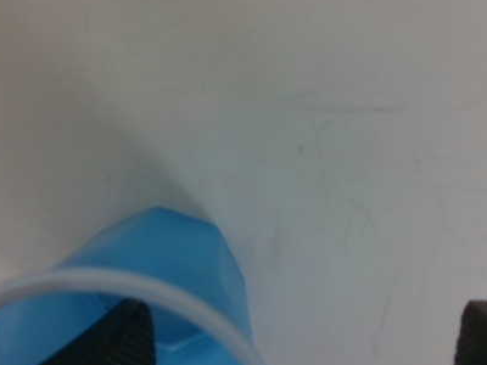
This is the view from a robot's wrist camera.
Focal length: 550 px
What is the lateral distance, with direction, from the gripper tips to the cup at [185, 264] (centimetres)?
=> 3.1 cm left
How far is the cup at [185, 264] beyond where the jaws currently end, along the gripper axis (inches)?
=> 1.5 in
